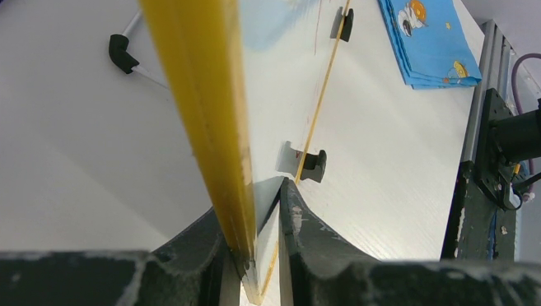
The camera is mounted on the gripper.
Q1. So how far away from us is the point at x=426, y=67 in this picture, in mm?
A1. 446 mm

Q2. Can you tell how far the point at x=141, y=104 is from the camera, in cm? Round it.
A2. 23 cm

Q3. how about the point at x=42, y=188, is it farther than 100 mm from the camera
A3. yes

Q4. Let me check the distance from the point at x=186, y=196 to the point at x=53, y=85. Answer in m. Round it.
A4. 0.10 m

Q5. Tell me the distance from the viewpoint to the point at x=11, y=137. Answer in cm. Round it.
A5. 18 cm

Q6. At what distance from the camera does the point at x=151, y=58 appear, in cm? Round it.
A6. 24 cm

